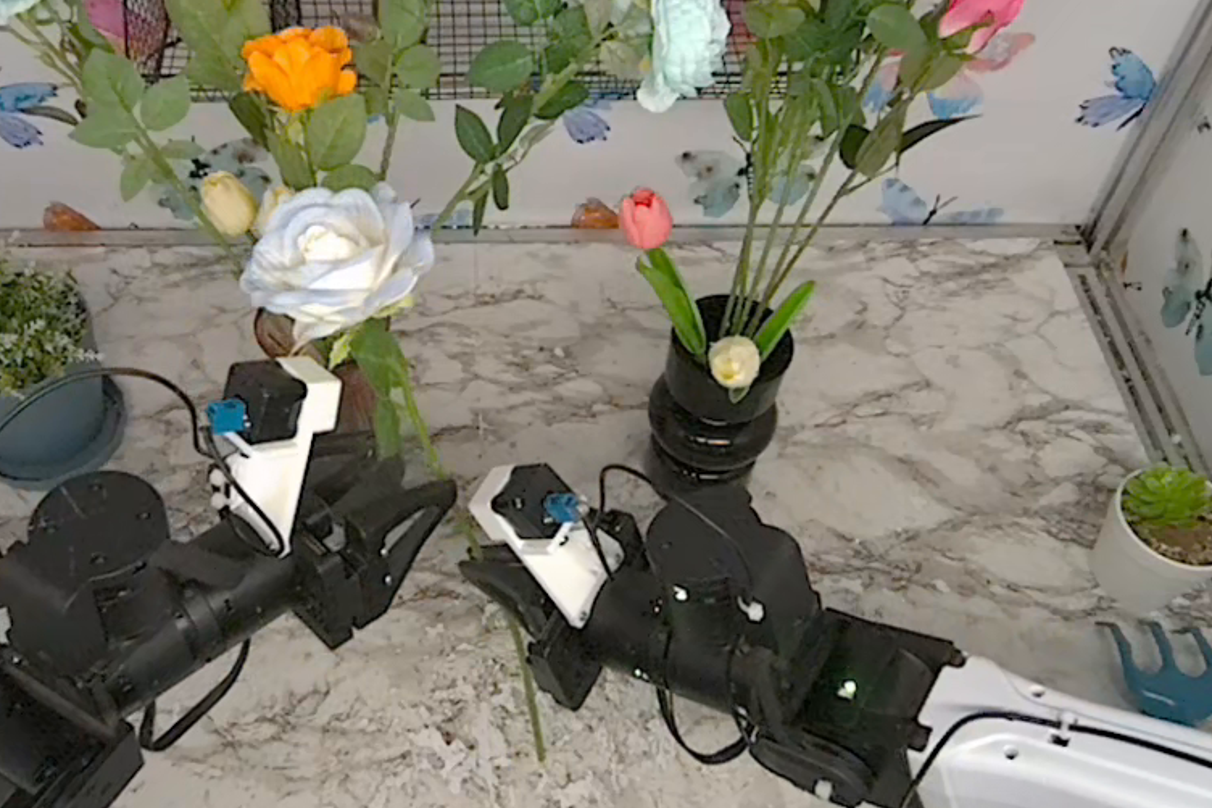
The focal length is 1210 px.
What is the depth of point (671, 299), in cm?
89.6
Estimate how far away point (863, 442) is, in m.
1.077
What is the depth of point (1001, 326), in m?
1.158
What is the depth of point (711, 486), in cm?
102.6
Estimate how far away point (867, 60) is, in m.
0.875
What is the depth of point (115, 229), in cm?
126.7
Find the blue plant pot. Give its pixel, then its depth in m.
(36, 445), 1.017 m
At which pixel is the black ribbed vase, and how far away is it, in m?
(687, 399), 0.939 m
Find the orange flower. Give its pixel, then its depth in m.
(295, 68), 0.814 m
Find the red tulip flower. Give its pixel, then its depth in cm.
(647, 220), 82.3 cm
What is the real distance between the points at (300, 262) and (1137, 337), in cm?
99.2
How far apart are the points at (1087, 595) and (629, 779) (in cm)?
41.0
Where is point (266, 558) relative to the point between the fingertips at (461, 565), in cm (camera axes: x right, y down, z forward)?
-9.4, -3.0, -15.3
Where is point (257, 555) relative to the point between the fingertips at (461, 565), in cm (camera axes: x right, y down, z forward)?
-9.9, -3.2, -15.4
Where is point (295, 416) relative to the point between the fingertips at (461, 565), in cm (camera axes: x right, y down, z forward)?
-7.7, -10.1, -17.6
